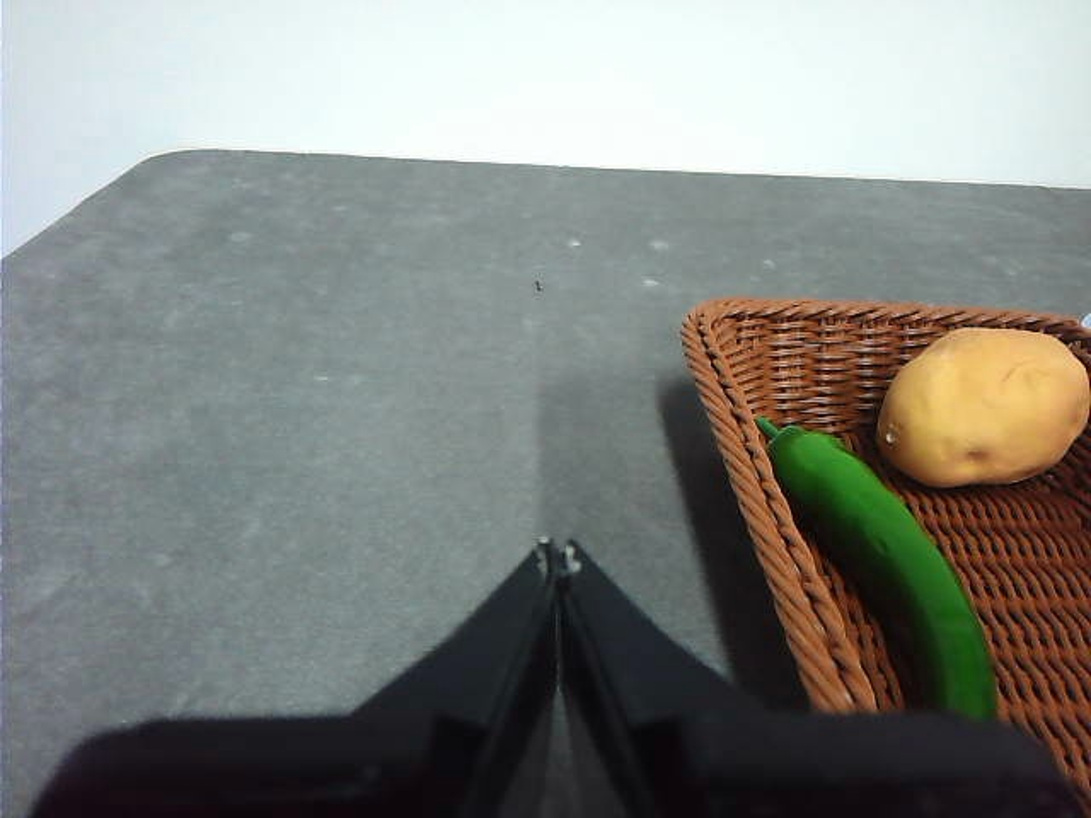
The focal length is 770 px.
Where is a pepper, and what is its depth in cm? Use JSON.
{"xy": [878, 553], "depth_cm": 25.7}
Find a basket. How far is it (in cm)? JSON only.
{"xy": [733, 428], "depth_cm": 27.0}
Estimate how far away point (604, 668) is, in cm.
8.8
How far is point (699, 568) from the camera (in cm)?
29.8
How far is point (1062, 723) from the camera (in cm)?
23.3
